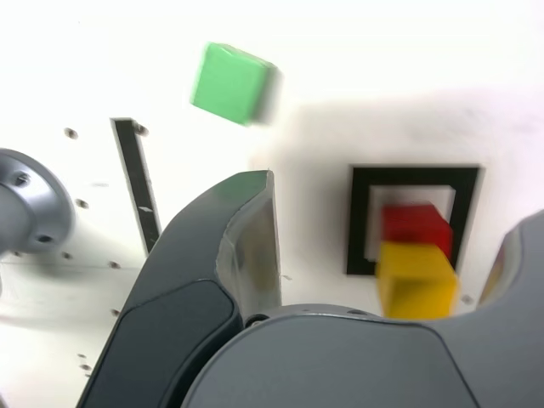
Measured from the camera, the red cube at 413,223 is 0.24 meters away.
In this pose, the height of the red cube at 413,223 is 0.04 meters.
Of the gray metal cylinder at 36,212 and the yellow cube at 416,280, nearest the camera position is the yellow cube.
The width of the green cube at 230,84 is 0.04 meters.
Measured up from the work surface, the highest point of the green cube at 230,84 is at 0.04 meters.
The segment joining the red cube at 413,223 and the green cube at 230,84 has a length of 0.16 meters.
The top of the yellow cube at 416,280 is 0.08 meters above the work surface.
